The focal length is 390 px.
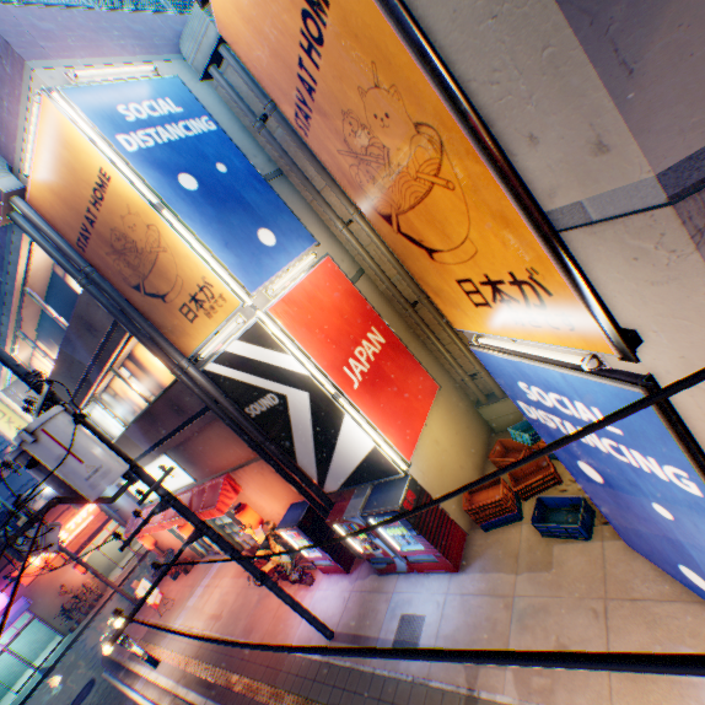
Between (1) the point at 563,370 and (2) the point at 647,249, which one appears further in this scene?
(1) the point at 563,370

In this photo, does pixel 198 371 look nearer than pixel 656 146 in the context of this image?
No

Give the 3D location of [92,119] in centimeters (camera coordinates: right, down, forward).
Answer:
(-425, -380, 651)

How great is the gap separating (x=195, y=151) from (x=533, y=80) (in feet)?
24.4

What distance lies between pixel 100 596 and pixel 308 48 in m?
33.6

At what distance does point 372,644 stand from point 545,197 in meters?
9.17

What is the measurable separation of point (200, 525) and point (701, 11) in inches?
372

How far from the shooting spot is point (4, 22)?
6.26 m

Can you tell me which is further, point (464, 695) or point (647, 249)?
point (464, 695)

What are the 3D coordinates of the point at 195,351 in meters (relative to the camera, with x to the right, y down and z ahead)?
(-3.41, 0.00, 8.54)

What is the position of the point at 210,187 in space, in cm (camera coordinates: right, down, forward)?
(-273, -317, 764)

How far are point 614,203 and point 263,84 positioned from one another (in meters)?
3.91

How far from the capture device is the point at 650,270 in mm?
2247

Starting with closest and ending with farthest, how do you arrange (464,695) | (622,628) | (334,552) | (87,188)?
(622,628) < (464,695) < (87,188) < (334,552)

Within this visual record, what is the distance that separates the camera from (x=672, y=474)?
3.27 metres

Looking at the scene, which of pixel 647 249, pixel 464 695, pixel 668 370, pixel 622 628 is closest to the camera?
pixel 647 249

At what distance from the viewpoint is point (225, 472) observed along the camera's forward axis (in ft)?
40.4

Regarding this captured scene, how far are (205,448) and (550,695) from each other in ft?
33.5

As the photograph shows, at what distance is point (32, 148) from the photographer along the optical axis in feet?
23.2

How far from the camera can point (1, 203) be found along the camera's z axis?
7834 millimetres

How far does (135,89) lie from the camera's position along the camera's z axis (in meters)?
7.37

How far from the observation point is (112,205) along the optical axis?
6986mm

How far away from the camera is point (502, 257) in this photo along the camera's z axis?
9.75 feet
